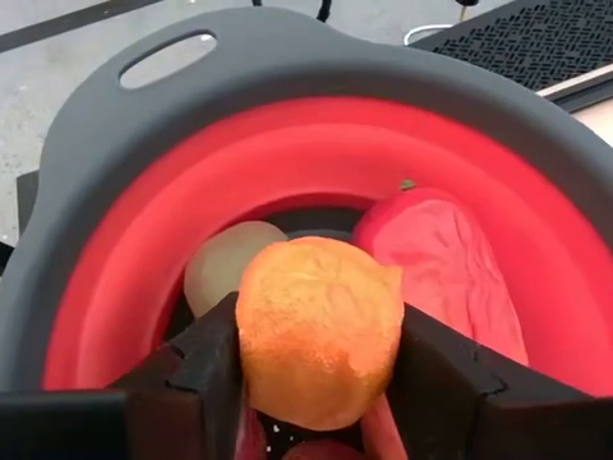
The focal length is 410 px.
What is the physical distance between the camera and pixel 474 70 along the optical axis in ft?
0.44

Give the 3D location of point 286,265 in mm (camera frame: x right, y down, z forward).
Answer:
(-4, 7, 85)

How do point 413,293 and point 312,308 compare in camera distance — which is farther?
point 413,293

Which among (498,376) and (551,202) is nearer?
(498,376)

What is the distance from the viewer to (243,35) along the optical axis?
0.13m

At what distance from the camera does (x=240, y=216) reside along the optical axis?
0.16 meters

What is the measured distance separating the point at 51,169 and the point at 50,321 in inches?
1.73

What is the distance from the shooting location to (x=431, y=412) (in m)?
0.07

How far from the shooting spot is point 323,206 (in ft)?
0.57

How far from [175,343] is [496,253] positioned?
0.415 ft

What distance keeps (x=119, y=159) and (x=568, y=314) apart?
15.5 centimetres

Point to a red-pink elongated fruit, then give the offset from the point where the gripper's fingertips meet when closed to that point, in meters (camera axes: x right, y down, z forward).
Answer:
[445,261], offset (0.043, -0.010, 0.025)

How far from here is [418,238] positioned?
0.449ft

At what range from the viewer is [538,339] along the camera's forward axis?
0.15 meters

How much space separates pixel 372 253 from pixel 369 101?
52mm

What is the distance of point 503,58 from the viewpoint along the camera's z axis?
2.470 ft

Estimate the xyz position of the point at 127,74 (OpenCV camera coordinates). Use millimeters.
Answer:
(-58, -50, 128)

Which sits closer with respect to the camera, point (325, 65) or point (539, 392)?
point (539, 392)
